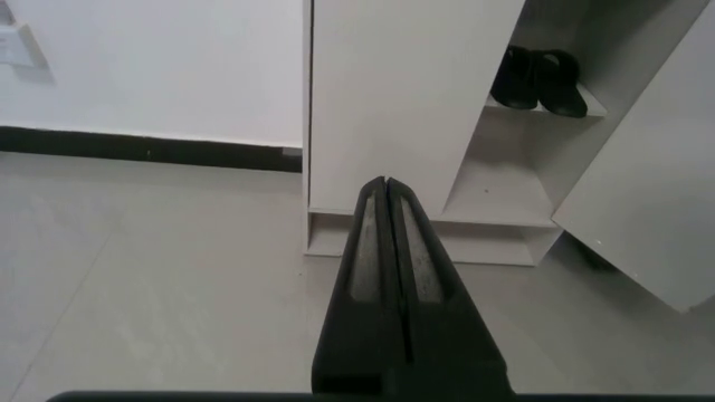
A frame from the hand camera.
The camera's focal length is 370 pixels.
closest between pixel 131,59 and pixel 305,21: Pixel 305,21
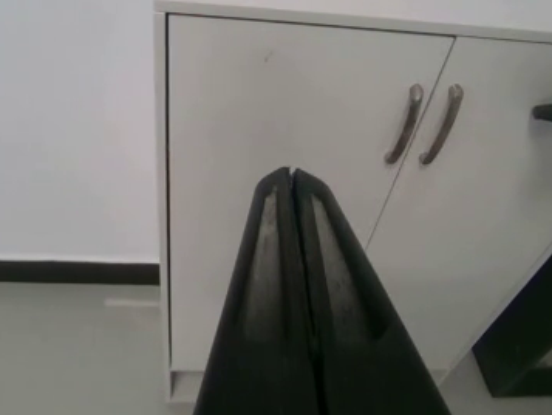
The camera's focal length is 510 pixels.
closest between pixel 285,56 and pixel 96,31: Pixel 285,56
